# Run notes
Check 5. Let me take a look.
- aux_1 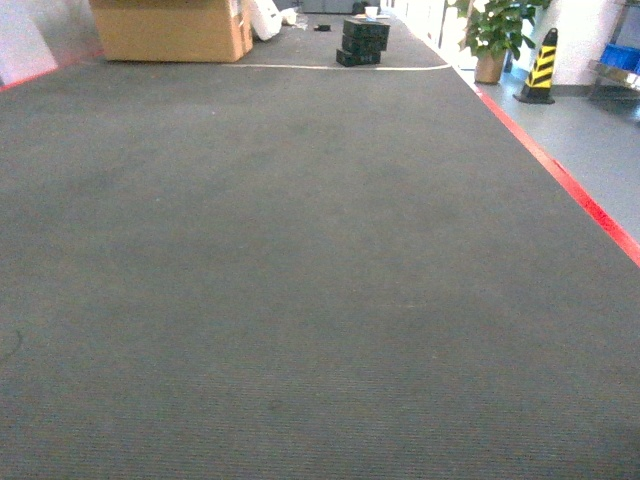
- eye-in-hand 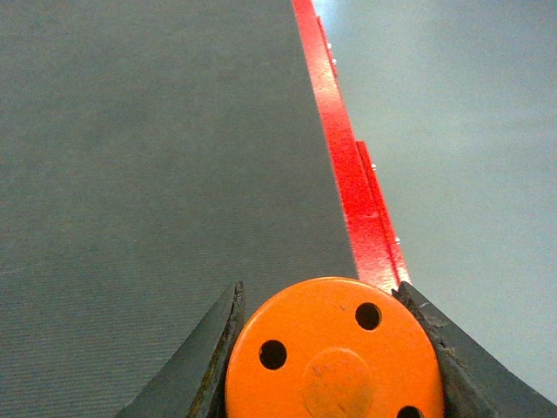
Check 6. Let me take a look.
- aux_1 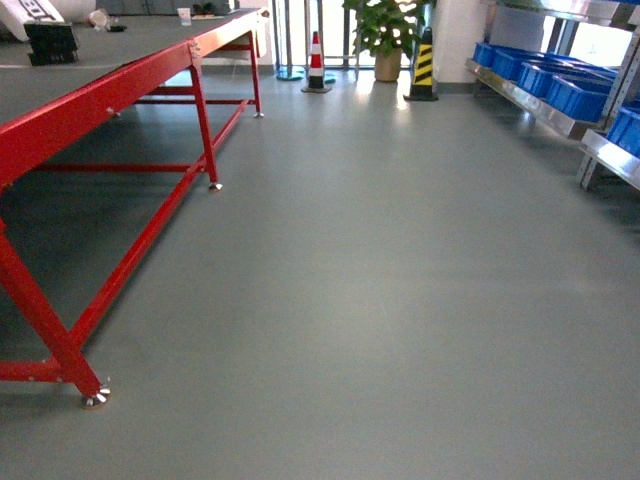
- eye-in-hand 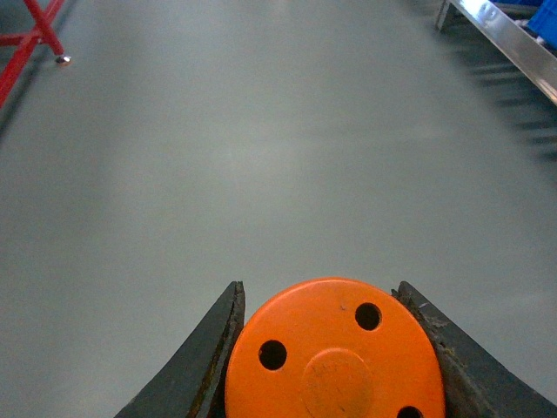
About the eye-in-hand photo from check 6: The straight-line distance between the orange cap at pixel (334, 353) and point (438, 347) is twenty-three millimetres.
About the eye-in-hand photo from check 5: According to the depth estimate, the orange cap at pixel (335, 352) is seventy millimetres from the camera.
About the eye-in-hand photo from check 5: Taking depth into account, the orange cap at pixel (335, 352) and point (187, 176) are two hundred eighty-nine millimetres apart.
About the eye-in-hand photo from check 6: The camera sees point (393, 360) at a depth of seventy-two millimetres.
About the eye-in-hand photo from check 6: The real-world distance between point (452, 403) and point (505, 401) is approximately twelve millimetres.
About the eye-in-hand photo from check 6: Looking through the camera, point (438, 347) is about seventy-four millimetres away.
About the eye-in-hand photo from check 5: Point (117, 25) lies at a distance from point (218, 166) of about three hundred forty-three millimetres.
